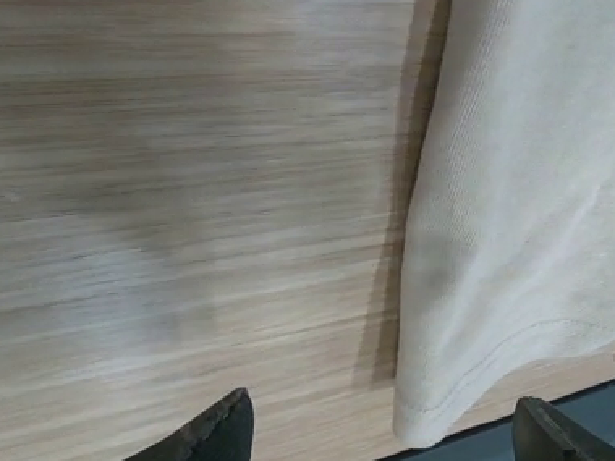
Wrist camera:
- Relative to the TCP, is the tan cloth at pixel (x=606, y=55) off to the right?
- yes
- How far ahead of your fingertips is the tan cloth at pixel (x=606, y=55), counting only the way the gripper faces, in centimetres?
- 6.5 centimetres
